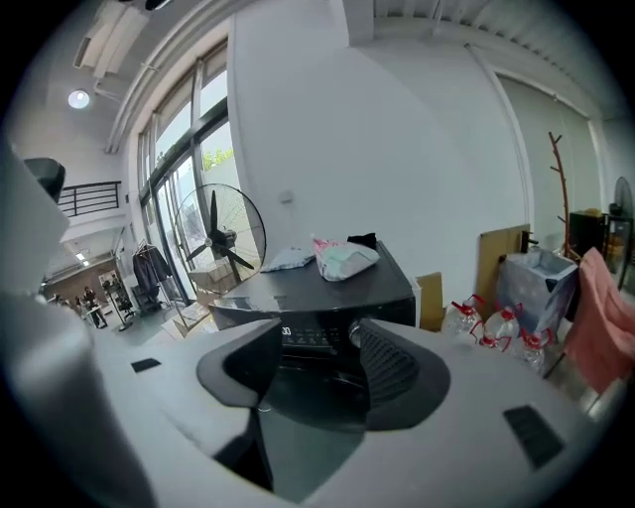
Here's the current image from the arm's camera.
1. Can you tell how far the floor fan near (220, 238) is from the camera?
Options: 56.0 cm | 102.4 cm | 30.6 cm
102.4 cm
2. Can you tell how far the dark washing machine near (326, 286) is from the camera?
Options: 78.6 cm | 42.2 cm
42.2 cm
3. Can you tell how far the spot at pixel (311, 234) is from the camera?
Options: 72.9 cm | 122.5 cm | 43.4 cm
122.5 cm
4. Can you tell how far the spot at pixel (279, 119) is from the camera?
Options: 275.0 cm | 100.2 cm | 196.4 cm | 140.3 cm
100.2 cm
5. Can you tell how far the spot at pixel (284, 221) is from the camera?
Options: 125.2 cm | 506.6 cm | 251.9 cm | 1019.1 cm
125.2 cm
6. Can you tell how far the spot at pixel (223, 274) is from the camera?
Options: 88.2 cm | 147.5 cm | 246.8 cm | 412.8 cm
147.5 cm
